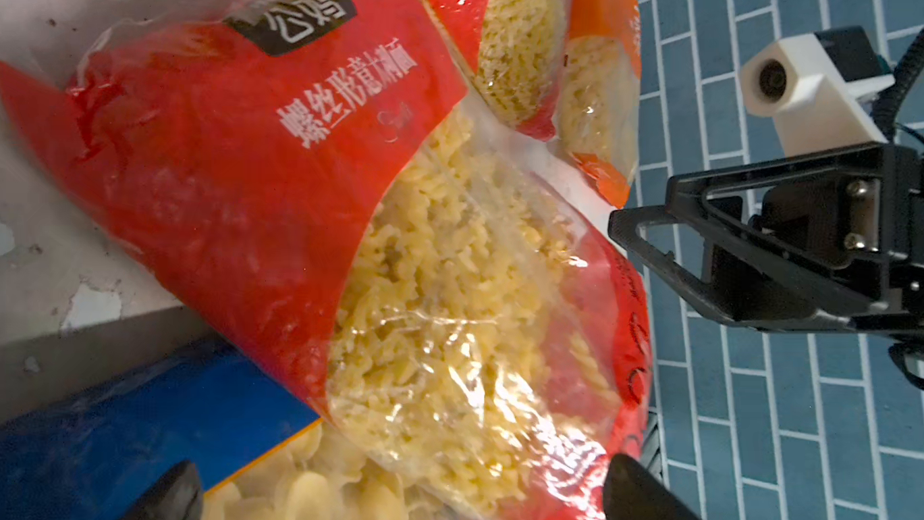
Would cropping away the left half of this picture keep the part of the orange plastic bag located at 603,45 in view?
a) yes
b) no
a) yes
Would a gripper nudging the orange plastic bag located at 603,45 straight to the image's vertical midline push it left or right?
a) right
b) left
b) left
